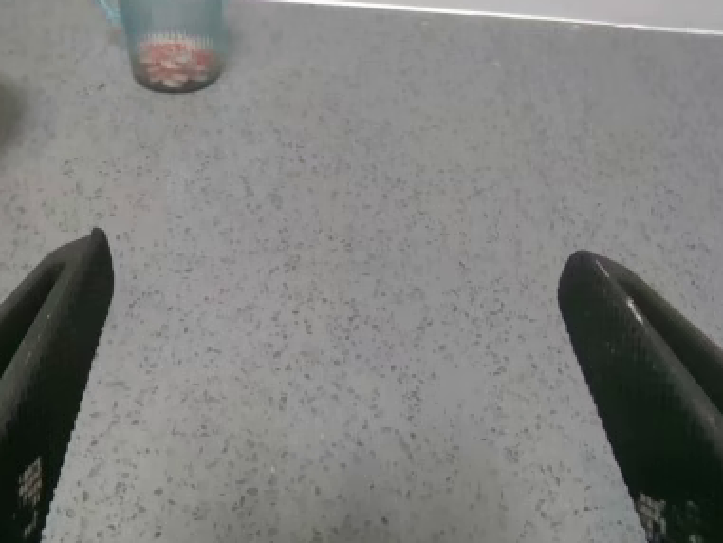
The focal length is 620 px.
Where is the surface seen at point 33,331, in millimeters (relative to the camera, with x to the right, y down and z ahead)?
(-49, 9, 87)

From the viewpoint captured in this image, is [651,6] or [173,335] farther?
[651,6]

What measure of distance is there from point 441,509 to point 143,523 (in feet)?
0.41

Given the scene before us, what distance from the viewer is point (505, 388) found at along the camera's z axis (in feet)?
1.04

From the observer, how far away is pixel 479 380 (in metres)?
0.32

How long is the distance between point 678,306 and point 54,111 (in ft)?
1.44

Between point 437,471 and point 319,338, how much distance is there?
0.09 m

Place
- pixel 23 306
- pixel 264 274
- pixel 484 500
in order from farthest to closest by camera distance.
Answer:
pixel 264 274, pixel 484 500, pixel 23 306

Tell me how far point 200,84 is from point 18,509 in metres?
0.45

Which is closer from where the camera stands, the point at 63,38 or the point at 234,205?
the point at 234,205

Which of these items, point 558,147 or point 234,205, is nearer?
point 234,205

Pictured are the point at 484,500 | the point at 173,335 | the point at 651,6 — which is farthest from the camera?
the point at 651,6

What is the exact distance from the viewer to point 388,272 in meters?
0.36

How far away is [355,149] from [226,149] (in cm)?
9.3

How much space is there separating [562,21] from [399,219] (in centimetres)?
38.0

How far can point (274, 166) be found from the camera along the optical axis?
423 millimetres

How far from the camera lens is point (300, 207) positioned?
1.296ft

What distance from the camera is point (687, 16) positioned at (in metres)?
0.66

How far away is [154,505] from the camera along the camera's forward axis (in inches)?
9.66

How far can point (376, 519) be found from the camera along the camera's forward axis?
0.26 m

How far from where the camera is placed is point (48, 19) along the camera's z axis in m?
0.54

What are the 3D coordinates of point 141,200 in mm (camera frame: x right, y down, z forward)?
(-140, -45, 380)

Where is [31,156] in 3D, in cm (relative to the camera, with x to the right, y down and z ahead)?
(-22.4, -7.9, 39.7)
